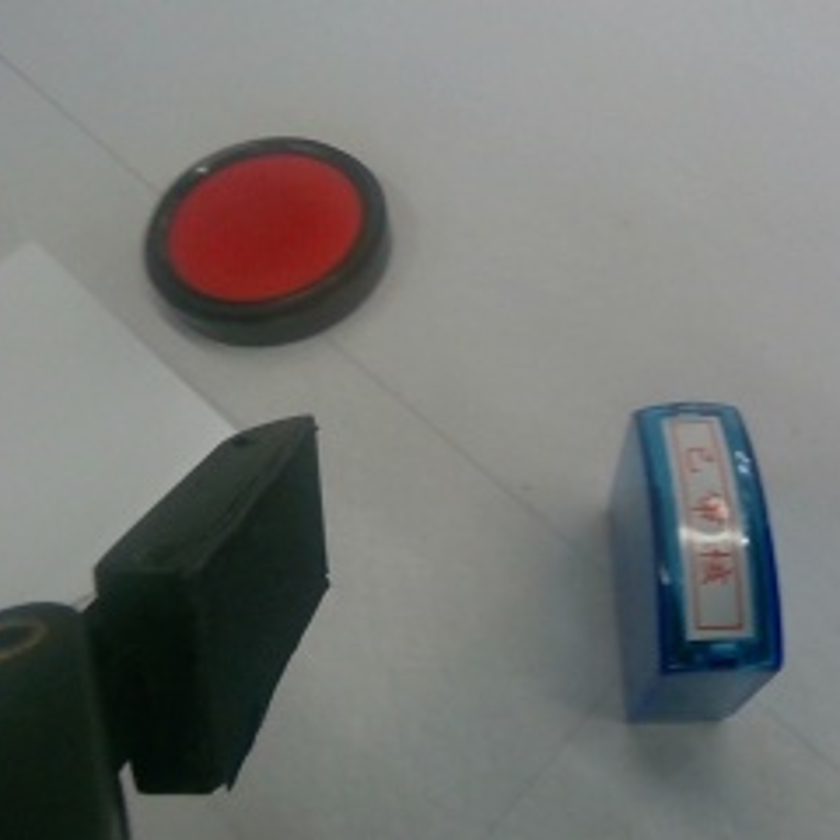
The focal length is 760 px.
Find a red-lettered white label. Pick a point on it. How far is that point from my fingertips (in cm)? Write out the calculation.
Where the fingertips would meet: pixel (583, 463), depth: about 11.2 cm
Red-lettered white label: pixel (708, 505), depth: about 12.2 cm
Forward = object depth - fingertip depth = 12.2 - 11.2 = 1.0 cm
Right of the fingertips: about 2.1 cm
Down from the fingertips: about 0.7 cm
Straight-line distance = sqrt(forward^2 + right^2 + down^2) = sqrt(1.0^2 + 2.1^2 + 0.7^2) = 2.4 cm
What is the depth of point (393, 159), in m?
0.244
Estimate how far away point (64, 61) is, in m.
0.272
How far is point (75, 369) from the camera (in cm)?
20.9
